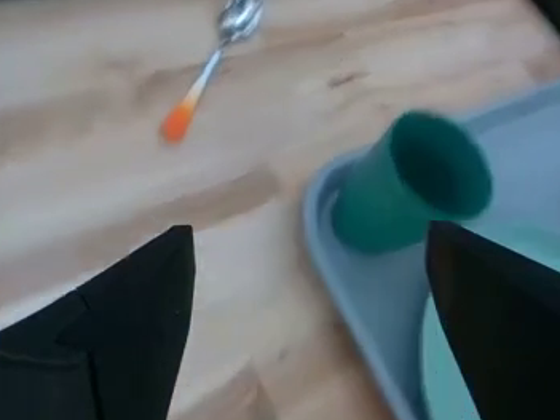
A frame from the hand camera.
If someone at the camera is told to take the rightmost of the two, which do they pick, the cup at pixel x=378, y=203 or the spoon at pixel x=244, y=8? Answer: the cup
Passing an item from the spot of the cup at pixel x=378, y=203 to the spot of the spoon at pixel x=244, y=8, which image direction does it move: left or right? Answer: left
